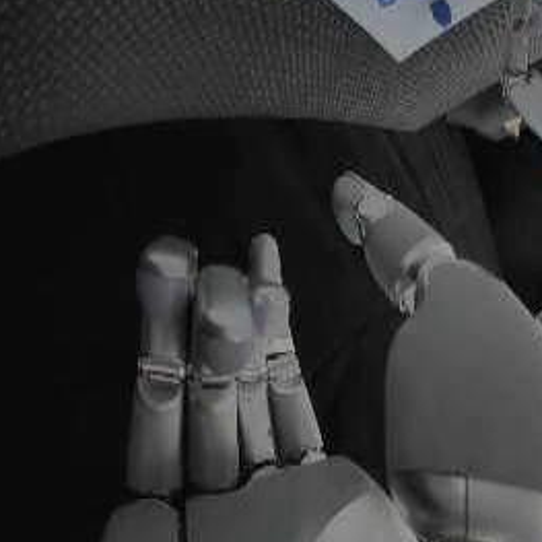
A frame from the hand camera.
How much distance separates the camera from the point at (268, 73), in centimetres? It's roughly 26.8 centimetres from the lens.
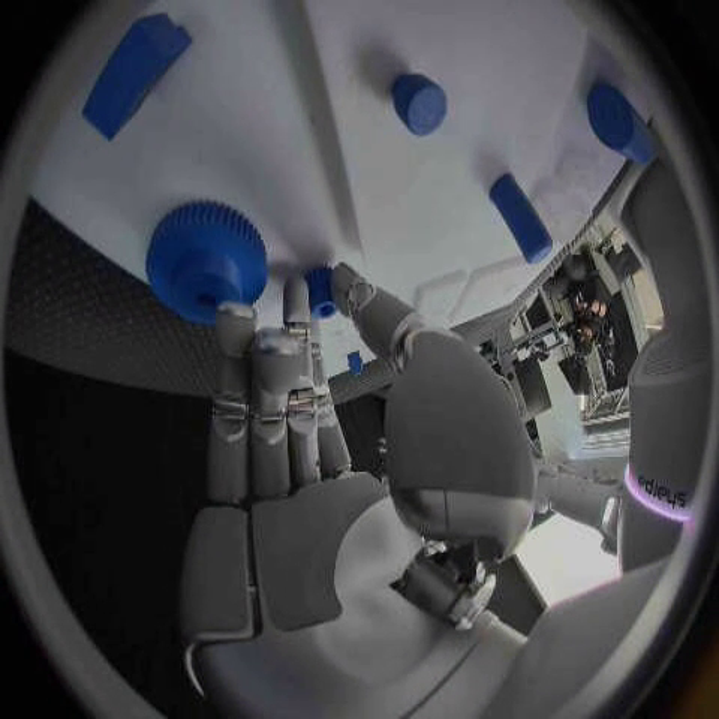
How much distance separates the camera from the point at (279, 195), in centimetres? It's roughly 7.2 centimetres from the lens.
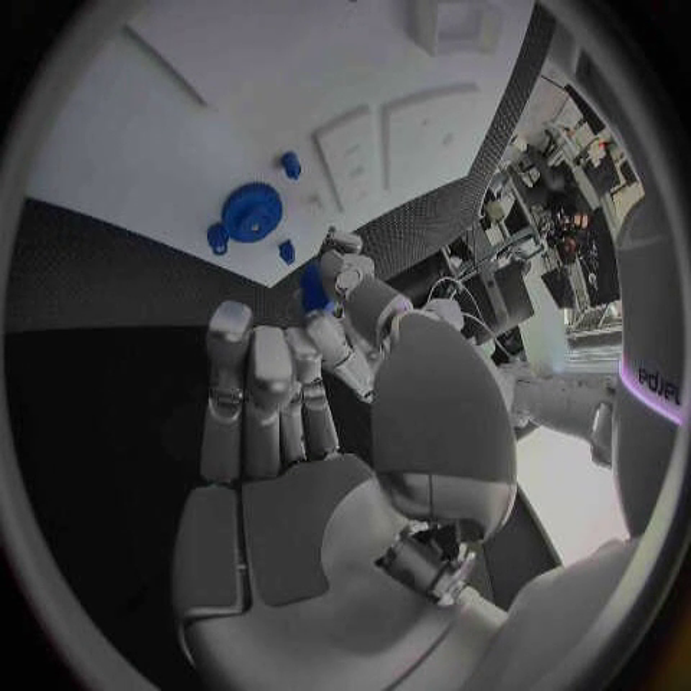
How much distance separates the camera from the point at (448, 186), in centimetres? It's roughly 26.3 centimetres from the lens.
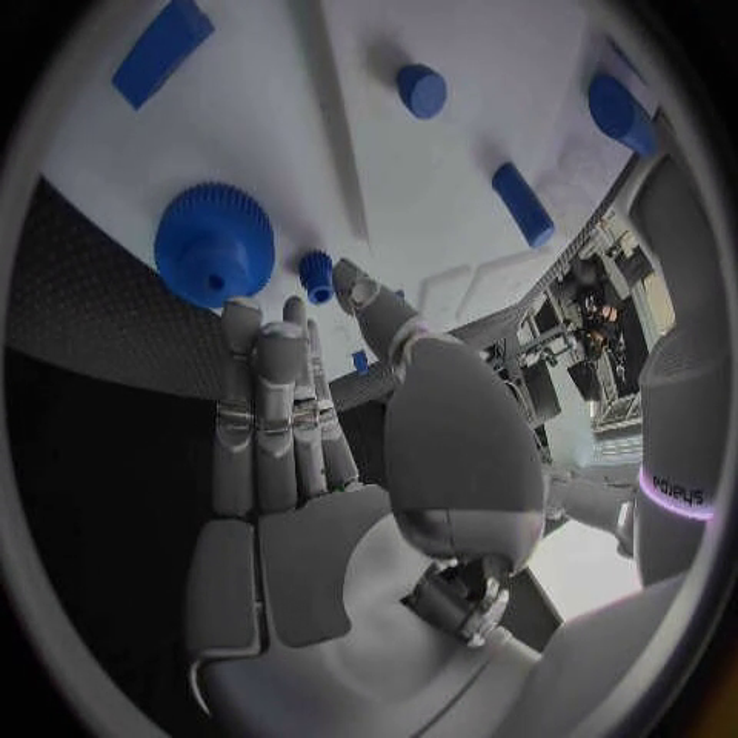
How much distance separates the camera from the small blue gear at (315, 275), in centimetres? It's roughly 11.3 centimetres from the lens.
